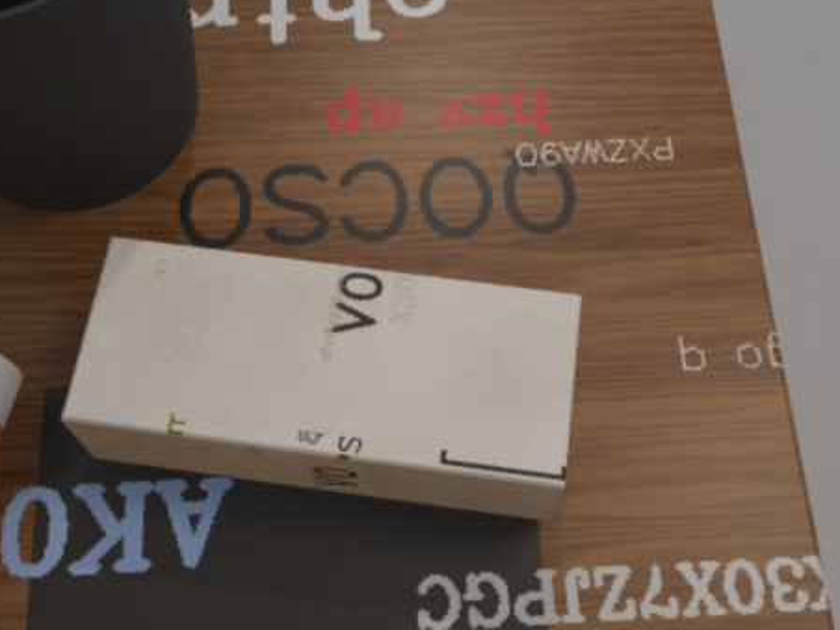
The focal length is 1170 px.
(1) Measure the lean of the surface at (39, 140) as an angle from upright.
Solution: 4°
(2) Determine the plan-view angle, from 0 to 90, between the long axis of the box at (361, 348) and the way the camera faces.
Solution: 83°
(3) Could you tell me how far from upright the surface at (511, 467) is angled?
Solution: 89°
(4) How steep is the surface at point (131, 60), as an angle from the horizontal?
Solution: 86°
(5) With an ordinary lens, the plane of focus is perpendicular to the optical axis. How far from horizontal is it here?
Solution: 23°
